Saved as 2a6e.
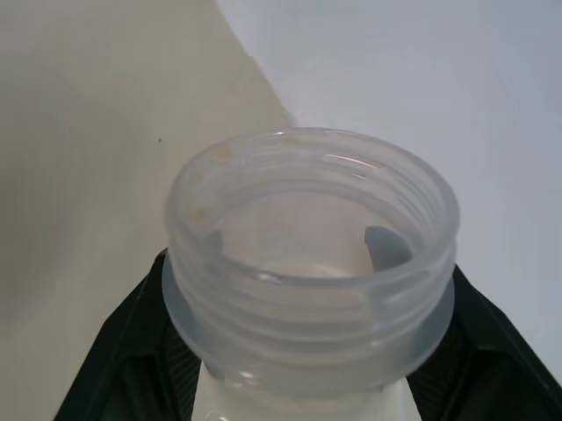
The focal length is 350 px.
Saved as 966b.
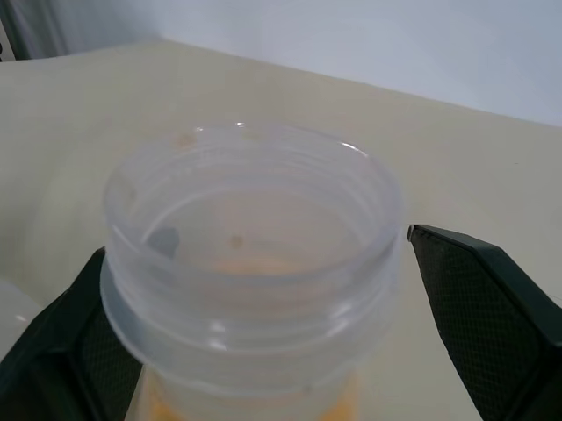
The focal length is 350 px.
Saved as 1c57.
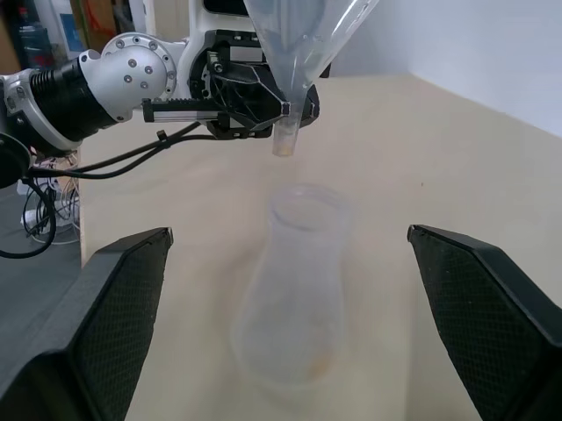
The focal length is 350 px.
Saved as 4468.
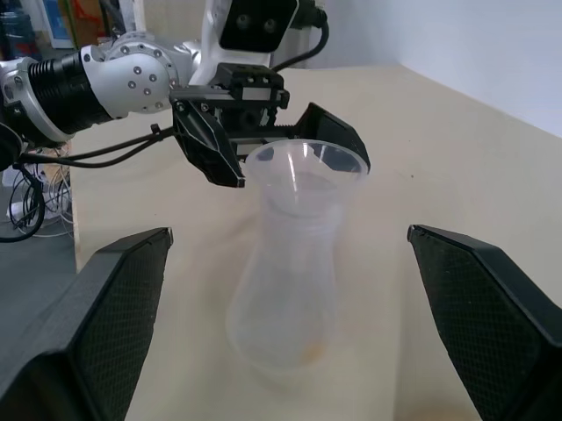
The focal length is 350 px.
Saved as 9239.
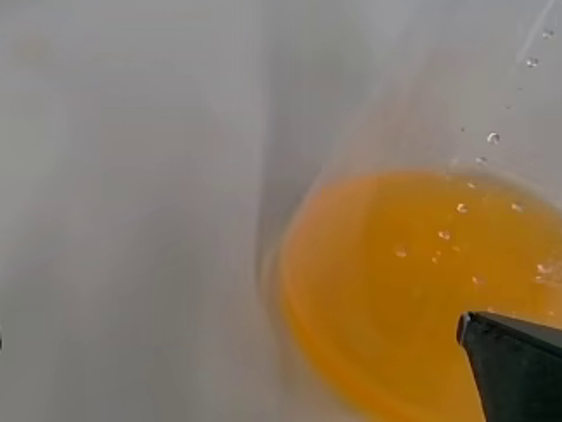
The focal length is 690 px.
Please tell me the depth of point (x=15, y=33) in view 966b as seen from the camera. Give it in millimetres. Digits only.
893

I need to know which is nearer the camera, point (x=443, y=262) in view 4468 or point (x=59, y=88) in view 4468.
point (x=443, y=262) in view 4468

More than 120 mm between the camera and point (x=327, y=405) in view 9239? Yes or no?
yes

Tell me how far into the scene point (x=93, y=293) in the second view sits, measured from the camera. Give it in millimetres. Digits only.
65

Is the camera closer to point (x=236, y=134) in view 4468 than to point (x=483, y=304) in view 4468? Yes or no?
no

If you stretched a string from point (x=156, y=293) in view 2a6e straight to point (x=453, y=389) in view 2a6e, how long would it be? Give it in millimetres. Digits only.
58

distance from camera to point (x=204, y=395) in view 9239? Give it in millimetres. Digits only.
162

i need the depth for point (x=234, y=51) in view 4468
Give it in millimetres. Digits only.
213

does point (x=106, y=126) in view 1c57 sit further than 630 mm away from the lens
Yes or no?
no

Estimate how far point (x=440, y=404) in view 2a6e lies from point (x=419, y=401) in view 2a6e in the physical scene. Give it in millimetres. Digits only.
6

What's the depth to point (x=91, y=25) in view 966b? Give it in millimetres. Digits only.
910

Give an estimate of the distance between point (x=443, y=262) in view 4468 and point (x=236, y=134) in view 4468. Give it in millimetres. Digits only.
157

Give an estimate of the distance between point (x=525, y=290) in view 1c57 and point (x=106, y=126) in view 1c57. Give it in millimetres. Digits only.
294

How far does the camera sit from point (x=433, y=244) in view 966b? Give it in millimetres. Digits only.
89

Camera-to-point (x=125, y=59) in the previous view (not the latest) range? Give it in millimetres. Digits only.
250

